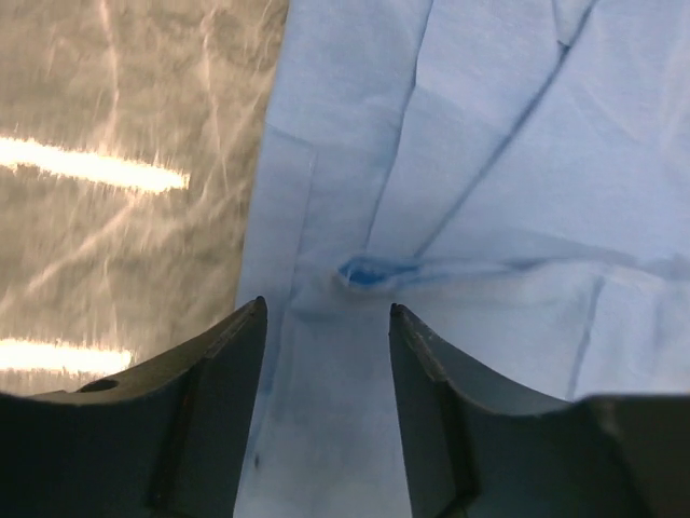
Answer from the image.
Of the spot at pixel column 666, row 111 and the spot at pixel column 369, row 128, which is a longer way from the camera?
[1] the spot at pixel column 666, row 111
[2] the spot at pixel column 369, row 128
1

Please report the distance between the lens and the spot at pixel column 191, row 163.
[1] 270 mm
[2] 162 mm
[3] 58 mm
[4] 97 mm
2

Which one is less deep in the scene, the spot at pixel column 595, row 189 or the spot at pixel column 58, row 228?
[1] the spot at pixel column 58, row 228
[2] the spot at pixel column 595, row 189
1

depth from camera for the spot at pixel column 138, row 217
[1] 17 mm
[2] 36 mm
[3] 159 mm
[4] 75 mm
3

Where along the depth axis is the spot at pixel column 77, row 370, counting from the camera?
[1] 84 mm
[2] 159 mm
2

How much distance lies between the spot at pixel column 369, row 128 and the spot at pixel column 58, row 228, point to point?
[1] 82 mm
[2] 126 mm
2

